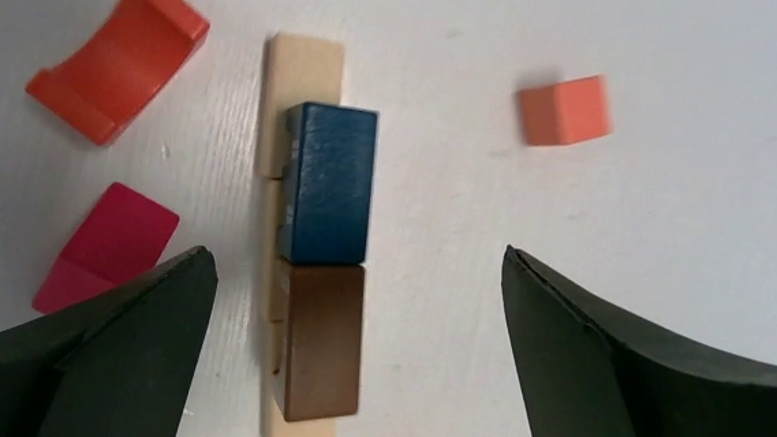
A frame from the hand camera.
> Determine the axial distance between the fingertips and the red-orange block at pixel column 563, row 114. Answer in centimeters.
11.2 cm
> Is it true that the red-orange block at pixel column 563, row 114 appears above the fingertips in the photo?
yes
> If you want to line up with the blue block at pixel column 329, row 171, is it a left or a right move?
left
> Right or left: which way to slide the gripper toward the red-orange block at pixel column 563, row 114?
right
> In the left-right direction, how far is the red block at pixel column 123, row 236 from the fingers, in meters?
left: 0.090 m
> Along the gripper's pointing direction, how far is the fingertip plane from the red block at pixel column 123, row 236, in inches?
1.3 in
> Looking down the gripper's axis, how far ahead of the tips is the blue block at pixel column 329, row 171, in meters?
0.052 m
